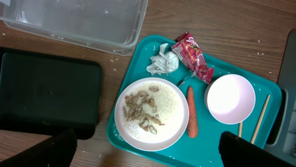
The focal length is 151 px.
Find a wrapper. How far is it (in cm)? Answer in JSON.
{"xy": [192, 57], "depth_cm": 36.4}
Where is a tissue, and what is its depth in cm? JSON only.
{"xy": [162, 62], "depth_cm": 36.0}
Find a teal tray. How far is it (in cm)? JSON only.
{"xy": [213, 139], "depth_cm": 40.7}
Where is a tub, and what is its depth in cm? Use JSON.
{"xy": [83, 23], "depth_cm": 37.5}
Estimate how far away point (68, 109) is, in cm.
38.2
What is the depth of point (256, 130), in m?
0.406
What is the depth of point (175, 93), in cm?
38.2
